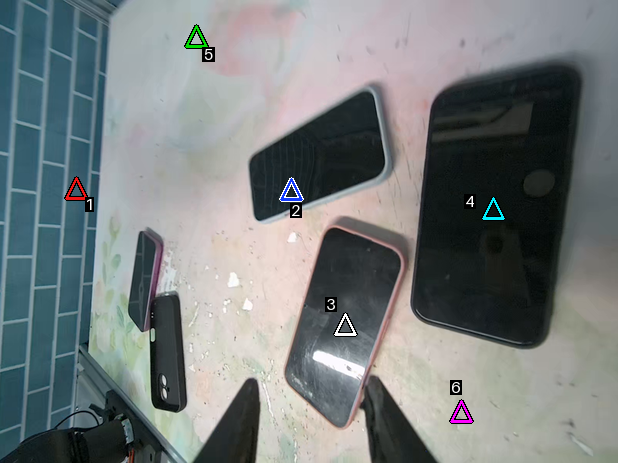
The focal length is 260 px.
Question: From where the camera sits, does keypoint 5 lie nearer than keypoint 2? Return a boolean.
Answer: false

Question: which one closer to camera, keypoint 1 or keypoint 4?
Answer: keypoint 4

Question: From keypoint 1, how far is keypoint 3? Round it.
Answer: 0.70 metres

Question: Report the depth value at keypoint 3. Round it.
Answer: 0.21 metres

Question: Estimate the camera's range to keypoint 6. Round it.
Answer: 0.17 metres

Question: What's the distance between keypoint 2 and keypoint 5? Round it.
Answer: 0.29 metres

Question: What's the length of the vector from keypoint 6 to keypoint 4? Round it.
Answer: 0.13 metres

